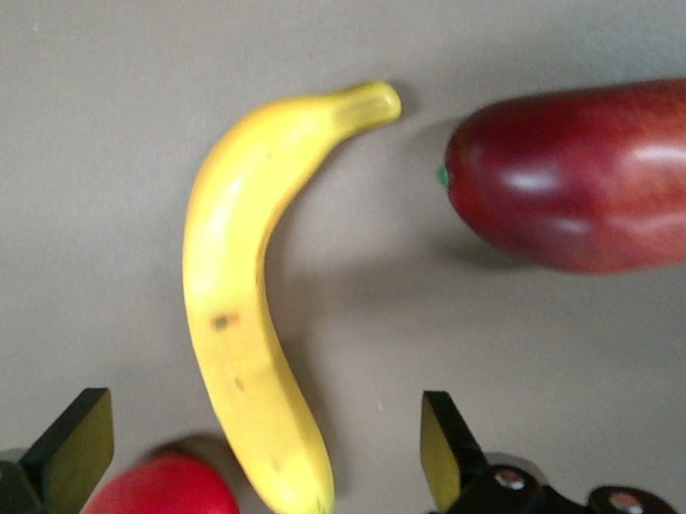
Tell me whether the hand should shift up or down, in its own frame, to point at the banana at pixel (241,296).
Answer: up
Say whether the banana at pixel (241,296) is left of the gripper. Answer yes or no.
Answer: yes
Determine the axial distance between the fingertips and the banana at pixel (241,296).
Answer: 1.8 in
